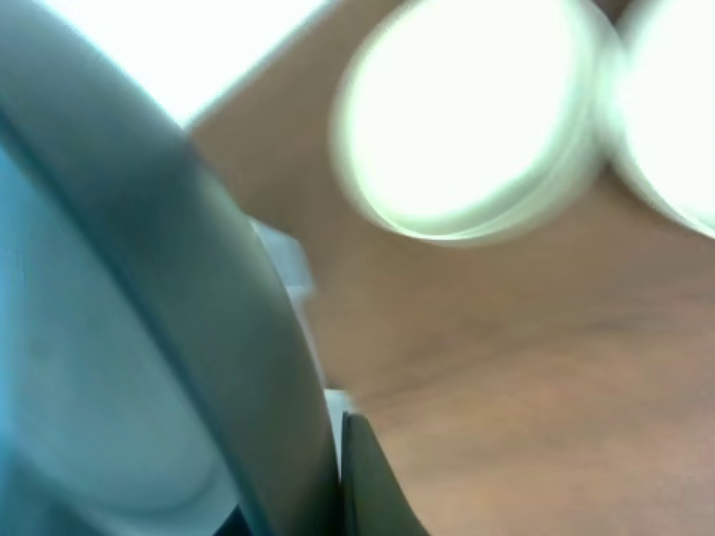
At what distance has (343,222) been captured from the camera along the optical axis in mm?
475

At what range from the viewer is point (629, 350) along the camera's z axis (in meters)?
0.337

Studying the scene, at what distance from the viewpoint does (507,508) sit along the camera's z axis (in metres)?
0.359

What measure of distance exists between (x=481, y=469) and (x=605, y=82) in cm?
30.1

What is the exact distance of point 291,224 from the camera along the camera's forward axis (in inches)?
20.04

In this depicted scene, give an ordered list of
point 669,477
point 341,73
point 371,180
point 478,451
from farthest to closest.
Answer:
point 341,73 → point 371,180 → point 478,451 → point 669,477

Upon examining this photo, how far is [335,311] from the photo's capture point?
1.513 ft

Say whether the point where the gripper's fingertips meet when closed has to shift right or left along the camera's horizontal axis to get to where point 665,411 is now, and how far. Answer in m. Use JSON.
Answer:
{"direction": "right", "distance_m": 0.203}

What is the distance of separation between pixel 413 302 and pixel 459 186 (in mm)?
106

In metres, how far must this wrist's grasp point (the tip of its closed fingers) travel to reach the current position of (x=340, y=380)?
0.358

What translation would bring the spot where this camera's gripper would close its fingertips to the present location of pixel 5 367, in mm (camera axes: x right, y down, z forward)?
(-92, -6, 35)

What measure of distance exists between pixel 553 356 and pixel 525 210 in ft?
0.365

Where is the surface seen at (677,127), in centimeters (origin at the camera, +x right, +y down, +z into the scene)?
(21.4, -9.5, 34.4)

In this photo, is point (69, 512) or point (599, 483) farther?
point (599, 483)

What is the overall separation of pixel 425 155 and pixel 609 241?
0.165 meters

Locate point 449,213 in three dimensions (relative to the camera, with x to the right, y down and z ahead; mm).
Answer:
(76, -46, 415)

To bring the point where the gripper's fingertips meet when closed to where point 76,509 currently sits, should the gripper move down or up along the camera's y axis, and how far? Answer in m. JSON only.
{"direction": "down", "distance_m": 0.041}

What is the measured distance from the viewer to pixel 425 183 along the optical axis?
0.431m

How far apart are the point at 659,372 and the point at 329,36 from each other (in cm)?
43.8

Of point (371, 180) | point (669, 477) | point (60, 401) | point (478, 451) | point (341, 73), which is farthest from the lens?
point (341, 73)

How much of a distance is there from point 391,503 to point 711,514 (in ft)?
1.105

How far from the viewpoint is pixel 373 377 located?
430mm

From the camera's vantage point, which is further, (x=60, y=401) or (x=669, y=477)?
(x=669, y=477)

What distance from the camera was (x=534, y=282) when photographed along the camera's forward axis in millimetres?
374

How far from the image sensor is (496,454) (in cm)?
36.9

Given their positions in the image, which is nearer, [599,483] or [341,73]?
[599,483]

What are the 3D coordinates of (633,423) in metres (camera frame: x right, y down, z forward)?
(0.178, 0.101, 0.330)
